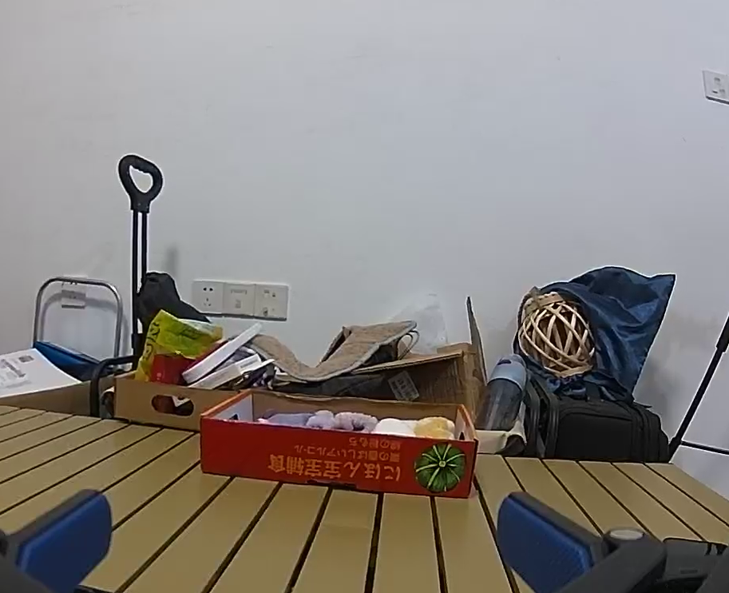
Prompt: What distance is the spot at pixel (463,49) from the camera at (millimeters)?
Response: 1484

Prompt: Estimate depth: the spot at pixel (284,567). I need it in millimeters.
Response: 448

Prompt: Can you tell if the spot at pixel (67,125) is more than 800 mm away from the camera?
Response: Yep.

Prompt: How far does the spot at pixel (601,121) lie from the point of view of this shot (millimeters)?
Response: 1444

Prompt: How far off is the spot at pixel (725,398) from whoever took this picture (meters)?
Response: 1.382

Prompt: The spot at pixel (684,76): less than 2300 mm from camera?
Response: Yep.

